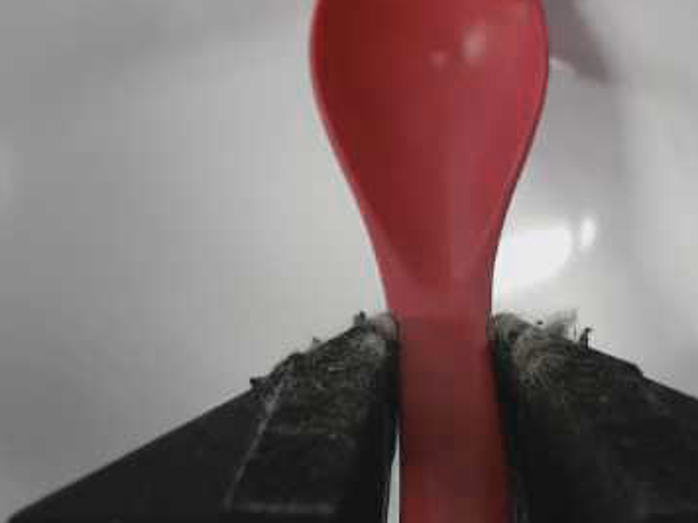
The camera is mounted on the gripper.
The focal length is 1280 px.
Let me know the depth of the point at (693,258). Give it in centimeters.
The camera is 20.7 centimeters from the point at (693,258).
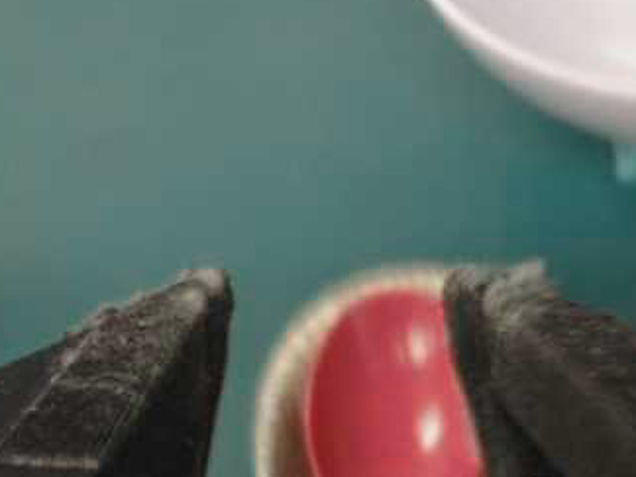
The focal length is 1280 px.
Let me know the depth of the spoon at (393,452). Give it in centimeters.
The camera is 25.7 centimeters from the spoon at (393,452).
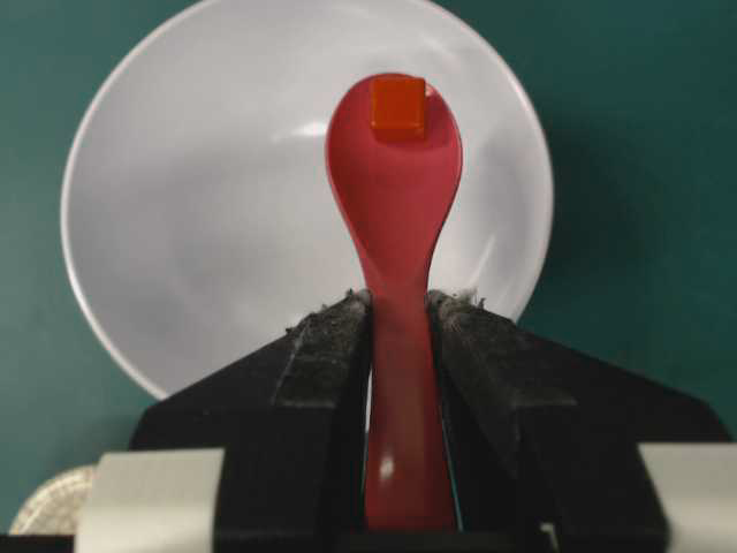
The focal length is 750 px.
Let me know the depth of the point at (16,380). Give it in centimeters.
The camera is 29.3 centimeters from the point at (16,380).
